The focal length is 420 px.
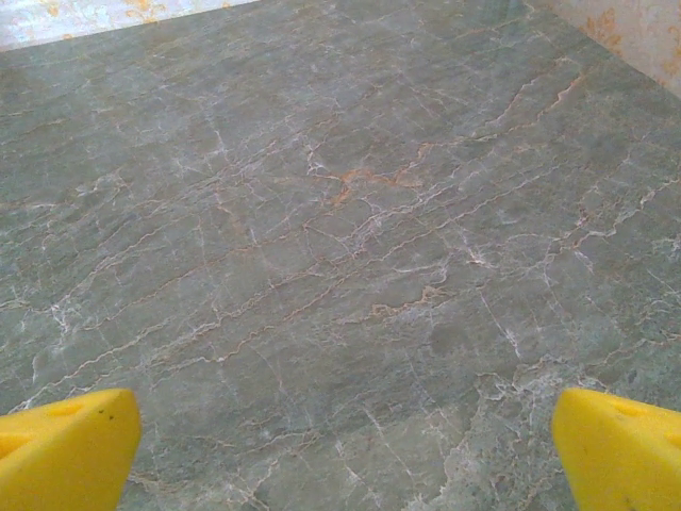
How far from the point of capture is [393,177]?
0.732ft

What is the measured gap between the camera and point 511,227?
196 mm

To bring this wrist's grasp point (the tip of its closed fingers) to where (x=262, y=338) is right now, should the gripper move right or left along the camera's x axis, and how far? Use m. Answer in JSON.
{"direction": "left", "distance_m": 0.034}

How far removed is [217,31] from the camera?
13.68 inches

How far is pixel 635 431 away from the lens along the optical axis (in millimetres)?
69

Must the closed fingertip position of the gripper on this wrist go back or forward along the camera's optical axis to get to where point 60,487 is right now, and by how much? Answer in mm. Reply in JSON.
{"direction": "back", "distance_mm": 23}

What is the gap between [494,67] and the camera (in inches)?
11.12

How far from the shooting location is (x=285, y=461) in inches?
5.54

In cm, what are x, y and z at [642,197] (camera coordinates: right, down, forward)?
(14.5, -2.7, 20.1)

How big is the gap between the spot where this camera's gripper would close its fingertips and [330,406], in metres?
0.062

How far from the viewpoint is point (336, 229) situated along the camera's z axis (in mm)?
203

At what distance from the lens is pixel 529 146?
0.230m

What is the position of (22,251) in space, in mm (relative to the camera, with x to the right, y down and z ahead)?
(-164, 0, 210)

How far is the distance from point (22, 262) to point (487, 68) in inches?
11.78

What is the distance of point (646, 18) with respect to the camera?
30.5 cm

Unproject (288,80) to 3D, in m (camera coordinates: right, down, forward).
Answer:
(-0.039, -0.120, 0.291)

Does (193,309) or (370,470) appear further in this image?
(193,309)

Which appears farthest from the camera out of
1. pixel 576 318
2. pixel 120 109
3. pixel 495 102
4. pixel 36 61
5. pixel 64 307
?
pixel 36 61

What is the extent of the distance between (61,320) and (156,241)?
54 millimetres

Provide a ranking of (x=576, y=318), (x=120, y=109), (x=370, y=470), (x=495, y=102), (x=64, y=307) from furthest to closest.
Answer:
(x=120, y=109), (x=495, y=102), (x=64, y=307), (x=576, y=318), (x=370, y=470)

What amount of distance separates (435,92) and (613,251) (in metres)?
0.148

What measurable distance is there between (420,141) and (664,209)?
0.409ft

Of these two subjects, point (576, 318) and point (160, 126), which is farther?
point (160, 126)

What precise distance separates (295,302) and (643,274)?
14.9cm

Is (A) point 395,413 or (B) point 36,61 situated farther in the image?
(B) point 36,61

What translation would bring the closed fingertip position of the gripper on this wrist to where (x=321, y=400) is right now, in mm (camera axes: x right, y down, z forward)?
(-9, 19, 59)

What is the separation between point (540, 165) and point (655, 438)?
0.179 meters
